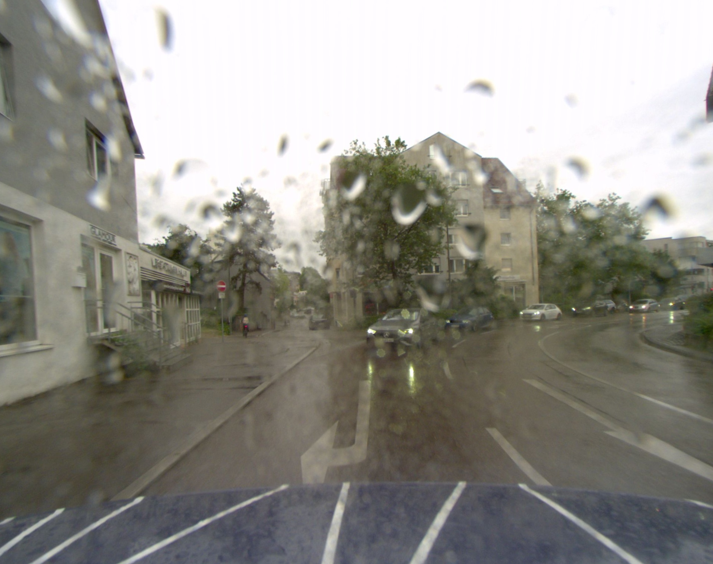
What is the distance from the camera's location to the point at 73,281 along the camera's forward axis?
7.13 meters

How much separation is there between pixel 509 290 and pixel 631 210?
19572 mm

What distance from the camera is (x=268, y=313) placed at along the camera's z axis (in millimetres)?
48422

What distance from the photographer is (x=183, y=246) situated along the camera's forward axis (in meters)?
40.3

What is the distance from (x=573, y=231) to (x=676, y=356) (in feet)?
103

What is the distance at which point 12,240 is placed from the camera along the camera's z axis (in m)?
6.07

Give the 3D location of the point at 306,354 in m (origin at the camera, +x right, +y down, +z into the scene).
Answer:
(-1.79, 2.56, 11.83)

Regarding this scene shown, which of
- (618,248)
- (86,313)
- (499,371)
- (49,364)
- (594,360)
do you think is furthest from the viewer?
(618,248)

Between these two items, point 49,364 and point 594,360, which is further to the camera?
point 594,360

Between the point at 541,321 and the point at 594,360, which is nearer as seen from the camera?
the point at 594,360

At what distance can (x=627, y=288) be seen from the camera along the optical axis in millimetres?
48175

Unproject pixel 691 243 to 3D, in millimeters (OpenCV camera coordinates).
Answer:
(72745, -8141, 77927)

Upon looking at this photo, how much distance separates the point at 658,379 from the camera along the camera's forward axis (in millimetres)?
8009

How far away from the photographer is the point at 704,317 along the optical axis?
12.2m

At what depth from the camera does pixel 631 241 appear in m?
42.7

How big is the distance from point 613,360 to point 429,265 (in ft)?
54.5

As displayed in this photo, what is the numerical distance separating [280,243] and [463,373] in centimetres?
3602

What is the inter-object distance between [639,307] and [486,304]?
24.2 m

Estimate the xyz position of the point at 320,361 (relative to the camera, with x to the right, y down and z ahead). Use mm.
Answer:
(-1136, 2439, 10312)

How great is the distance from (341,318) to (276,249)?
1195 centimetres

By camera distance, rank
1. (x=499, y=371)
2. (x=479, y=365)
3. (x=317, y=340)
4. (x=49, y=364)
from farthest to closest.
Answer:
1. (x=317, y=340)
2. (x=479, y=365)
3. (x=499, y=371)
4. (x=49, y=364)

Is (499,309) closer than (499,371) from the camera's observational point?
No

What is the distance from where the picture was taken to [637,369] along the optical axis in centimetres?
931
